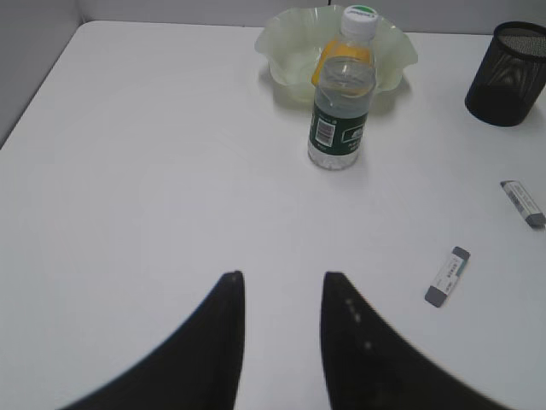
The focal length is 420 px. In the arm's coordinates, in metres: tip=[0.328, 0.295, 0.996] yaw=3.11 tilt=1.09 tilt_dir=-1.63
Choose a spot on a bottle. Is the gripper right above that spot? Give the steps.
Bottle: at (341, 112)
Going straight down, the gripper lands: below the picture
Gap right in the picture ≈ 0.070 m
Gap up in the picture ≈ 0.278 m
Picture right, in the arm's axes = (cos(yaw), sin(yaw)) = (cos(3.11), sin(3.11)) = (-1.000, 0.032)
Picture up, in the arm's axes = (-sin(yaw), cos(yaw)) = (-0.032, -1.000)
Move = gap right × picture right + gap up × picture up = 0.070 × (-1.000, 0.032) + 0.278 × (-0.032, -1.000) = (-0.079, -0.276) m
New position = tip + move = (0.328, 0.295) + (-0.079, -0.276) = (0.249, 0.019) m
Length of the move = √((-0.079)² + (-0.276)²) = 0.287 m
Lined up (within 0.02 m)? 0.287 ≥ 0.02, so no
